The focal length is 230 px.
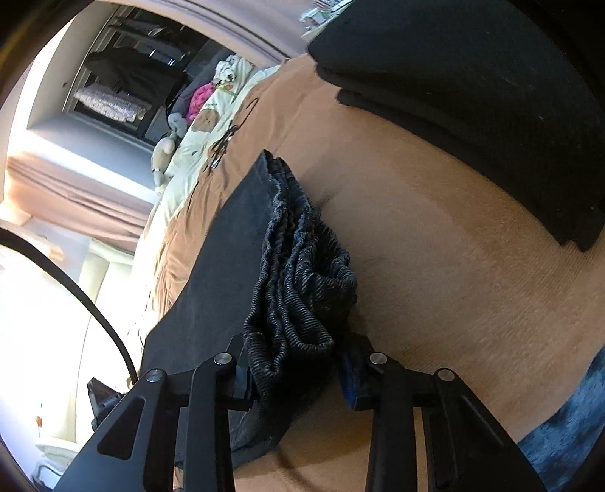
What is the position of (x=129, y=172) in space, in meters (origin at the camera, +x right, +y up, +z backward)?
(-1.259, 0.598, -1.346)

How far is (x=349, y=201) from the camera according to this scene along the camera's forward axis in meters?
0.23

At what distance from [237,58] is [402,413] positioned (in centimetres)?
187.4

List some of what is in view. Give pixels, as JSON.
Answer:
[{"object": "pants", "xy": [299, 272]}]

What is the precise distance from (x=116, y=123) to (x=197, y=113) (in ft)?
2.63

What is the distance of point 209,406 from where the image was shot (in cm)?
5.3

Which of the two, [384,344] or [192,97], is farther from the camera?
[192,97]

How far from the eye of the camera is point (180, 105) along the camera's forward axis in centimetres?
140.7

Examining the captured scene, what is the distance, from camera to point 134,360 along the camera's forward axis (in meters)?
0.83

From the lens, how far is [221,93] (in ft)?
4.26

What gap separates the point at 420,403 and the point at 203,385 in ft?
0.23

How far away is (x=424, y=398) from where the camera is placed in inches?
2.41

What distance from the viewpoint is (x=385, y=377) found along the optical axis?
67mm

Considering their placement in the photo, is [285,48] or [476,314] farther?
[285,48]

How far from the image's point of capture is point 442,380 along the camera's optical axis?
64 mm

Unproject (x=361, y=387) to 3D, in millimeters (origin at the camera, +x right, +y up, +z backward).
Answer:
(19, -42, -67)

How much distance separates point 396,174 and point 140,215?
1896 millimetres

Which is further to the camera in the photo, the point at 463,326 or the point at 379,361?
the point at 463,326
